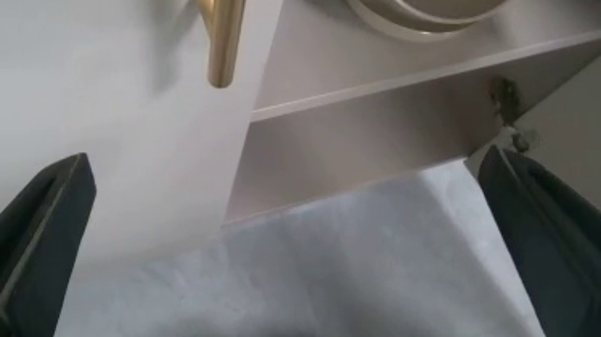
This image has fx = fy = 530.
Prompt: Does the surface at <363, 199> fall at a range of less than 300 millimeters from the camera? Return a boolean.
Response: false

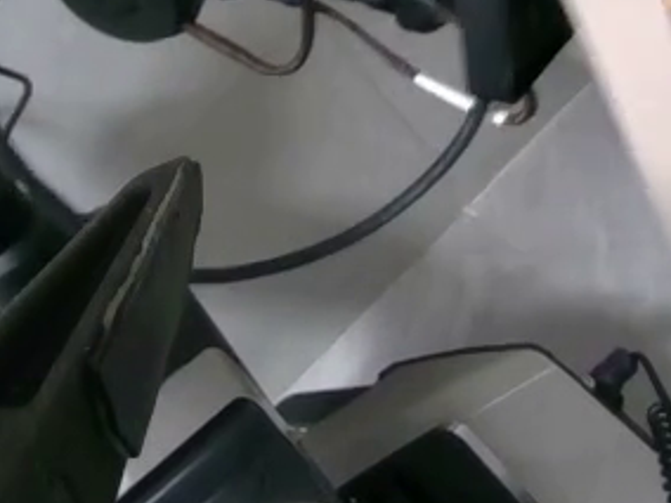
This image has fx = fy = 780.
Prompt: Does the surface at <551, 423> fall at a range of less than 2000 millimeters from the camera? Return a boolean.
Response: true

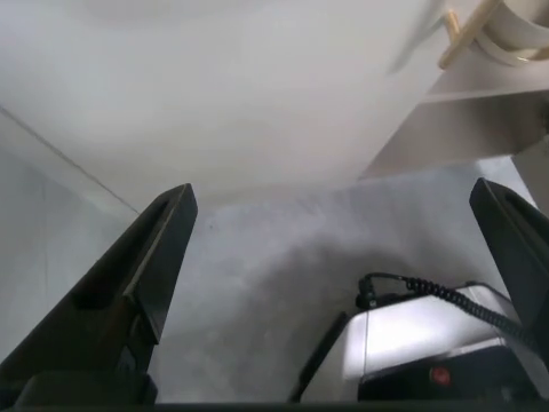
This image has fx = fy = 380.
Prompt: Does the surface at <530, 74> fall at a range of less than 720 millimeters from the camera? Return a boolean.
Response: true

